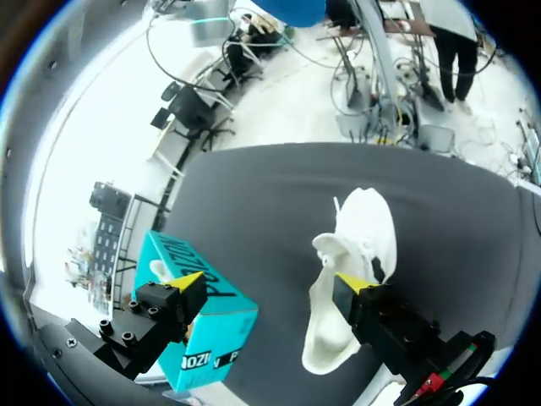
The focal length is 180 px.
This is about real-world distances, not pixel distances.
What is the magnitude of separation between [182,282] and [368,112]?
1.15 meters

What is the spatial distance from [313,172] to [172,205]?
685 mm

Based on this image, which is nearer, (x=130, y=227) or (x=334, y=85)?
(x=334, y=85)

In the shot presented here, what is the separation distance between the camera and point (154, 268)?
444mm

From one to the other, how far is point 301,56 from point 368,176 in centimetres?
324.4

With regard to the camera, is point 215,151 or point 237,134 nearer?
point 215,151

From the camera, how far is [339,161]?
0.36 m

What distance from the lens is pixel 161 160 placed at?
8.123 ft

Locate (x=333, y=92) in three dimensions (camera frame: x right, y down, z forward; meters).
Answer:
(0.639, -1.200, 1.494)

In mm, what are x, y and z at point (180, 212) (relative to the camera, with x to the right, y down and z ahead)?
(-390, 19, 692)

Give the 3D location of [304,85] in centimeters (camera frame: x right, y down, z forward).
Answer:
(40.9, -153.6, 181.8)

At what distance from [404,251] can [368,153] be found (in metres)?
0.21

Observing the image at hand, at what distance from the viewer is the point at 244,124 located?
7.015 feet

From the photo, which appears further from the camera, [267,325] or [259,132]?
[259,132]

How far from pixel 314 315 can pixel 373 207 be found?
177 mm

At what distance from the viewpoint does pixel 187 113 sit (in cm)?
172.3

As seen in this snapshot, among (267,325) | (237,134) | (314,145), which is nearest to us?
(267,325)

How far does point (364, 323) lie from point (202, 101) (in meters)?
2.47

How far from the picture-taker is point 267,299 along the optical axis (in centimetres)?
34.3

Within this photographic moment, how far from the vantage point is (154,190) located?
2485 mm

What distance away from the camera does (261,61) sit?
119.16 inches

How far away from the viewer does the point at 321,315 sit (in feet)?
0.66

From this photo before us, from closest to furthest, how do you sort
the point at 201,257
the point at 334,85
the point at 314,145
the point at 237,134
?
the point at 314,145, the point at 201,257, the point at 334,85, the point at 237,134
